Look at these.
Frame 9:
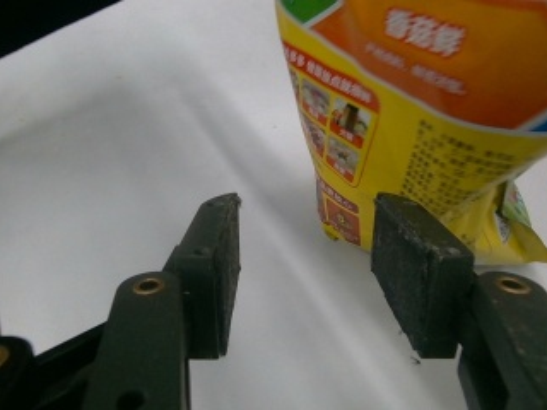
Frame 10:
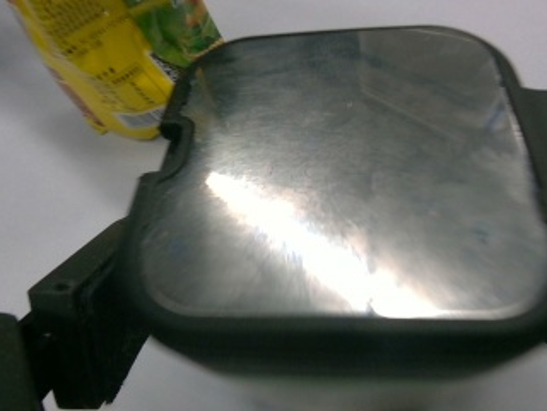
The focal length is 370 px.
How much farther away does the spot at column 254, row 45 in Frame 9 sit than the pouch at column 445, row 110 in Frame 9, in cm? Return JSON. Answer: {"result_cm": 19.0}
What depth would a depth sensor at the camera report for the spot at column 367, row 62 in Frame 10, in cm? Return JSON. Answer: {"result_cm": 7.5}
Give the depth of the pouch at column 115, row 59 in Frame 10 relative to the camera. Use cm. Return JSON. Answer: {"result_cm": 15.7}
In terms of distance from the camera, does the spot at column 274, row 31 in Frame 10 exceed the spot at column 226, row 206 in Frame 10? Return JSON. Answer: {"result": true}
